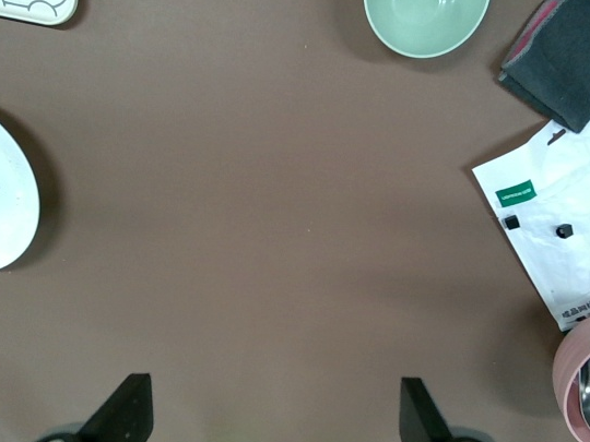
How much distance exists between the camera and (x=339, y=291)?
558mm

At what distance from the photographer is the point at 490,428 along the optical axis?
608 mm

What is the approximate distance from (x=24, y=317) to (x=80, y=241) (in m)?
0.153

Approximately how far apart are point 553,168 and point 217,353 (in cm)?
49.5

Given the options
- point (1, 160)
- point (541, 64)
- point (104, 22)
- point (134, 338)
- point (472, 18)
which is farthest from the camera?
point (134, 338)

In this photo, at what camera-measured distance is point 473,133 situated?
488mm

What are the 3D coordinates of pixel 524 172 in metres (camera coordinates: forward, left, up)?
(0.488, -0.270, 0.056)

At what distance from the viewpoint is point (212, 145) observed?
51.1 cm

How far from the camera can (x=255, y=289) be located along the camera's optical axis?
56.4 centimetres

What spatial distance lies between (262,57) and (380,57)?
0.431 feet

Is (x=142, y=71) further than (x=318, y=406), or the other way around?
(x=318, y=406)

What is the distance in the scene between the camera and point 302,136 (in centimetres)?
50.1

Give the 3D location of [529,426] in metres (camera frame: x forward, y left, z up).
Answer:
(0.602, -0.347, -0.305)

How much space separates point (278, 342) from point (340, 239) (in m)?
0.174

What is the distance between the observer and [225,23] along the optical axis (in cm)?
47.1

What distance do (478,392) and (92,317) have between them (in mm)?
558

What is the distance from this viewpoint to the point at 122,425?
4.96 inches

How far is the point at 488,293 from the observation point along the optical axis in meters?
0.544

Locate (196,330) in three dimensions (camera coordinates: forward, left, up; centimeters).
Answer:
(58.9, 13.8, -15.3)

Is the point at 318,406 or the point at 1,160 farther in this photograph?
the point at 318,406

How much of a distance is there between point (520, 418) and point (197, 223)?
1.780 feet

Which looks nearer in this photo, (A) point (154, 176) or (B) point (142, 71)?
(B) point (142, 71)

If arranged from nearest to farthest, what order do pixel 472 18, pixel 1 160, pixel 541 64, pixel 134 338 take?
pixel 472 18
pixel 541 64
pixel 1 160
pixel 134 338
